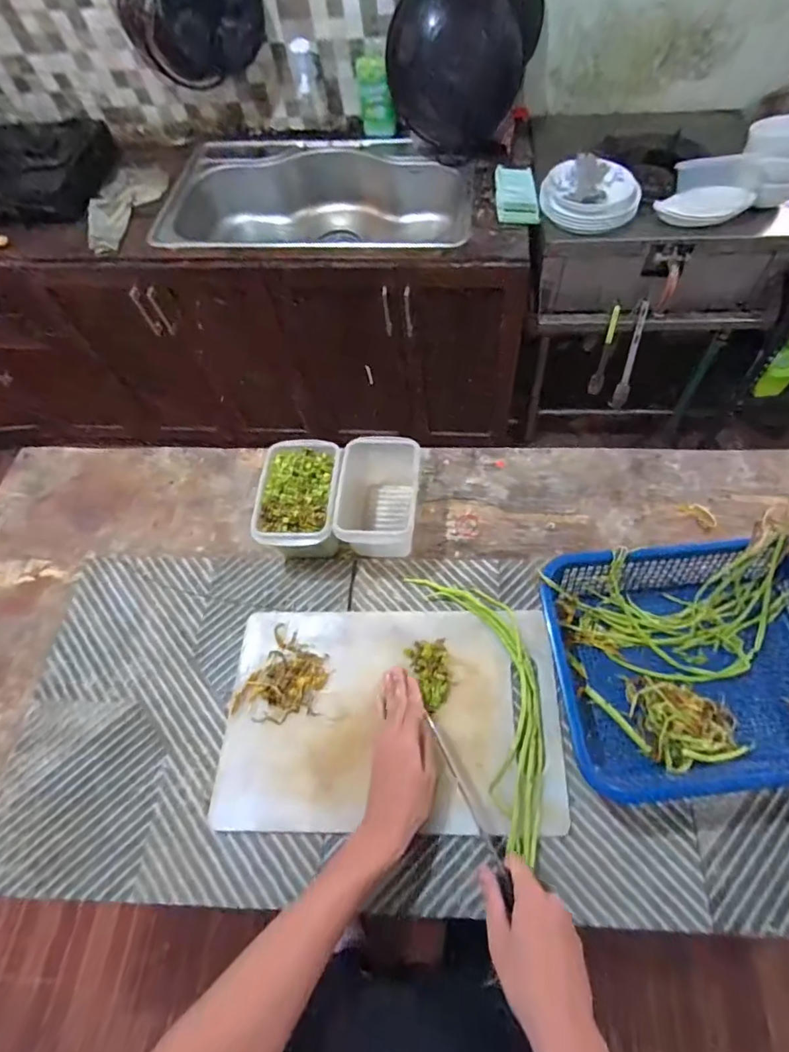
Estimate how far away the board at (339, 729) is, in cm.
60.7
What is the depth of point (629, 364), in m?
1.304
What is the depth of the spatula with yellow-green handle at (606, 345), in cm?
132.9
